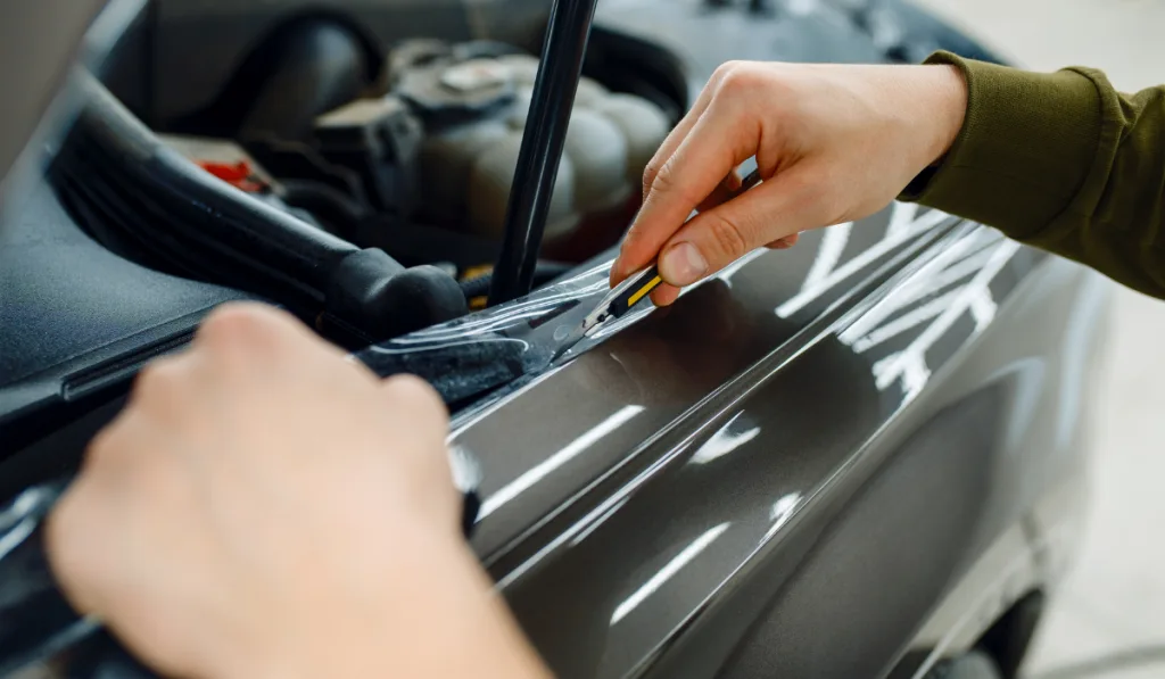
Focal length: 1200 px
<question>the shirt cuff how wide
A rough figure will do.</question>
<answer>About 96 millimeters.</answer>
